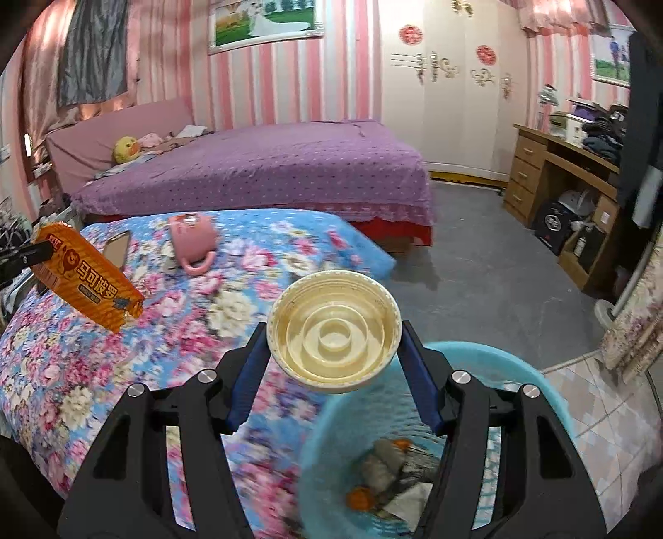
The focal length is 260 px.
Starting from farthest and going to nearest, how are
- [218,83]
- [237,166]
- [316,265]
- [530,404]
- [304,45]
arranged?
[218,83], [304,45], [237,166], [316,265], [530,404]

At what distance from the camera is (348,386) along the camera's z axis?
0.10 meters

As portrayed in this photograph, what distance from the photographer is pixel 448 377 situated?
70 millimetres

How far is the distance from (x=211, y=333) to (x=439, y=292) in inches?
38.26

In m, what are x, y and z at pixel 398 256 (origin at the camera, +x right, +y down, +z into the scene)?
(0.334, -0.038, 1.235)

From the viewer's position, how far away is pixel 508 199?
1737 millimetres

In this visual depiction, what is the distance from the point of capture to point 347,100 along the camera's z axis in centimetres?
240.4

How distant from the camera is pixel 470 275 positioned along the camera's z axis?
1.11 meters

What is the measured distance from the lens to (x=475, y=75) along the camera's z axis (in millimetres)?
1600

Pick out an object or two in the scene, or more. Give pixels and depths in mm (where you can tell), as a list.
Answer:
- pink mug (193, 241): 329 mm
- round cream plastic bowl (334, 332): 120 mm
- light blue plastic mesh basket (551, 398)

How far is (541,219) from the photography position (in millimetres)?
1367

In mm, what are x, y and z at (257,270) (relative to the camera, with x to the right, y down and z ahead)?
(-97, 8, 327)

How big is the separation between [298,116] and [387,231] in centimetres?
219.1

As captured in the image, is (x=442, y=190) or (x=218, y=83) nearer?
(x=442, y=190)

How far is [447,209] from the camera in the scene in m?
1.72

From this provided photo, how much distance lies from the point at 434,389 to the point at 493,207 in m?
2.21

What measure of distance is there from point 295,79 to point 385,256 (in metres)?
2.69

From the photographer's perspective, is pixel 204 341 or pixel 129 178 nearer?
pixel 204 341
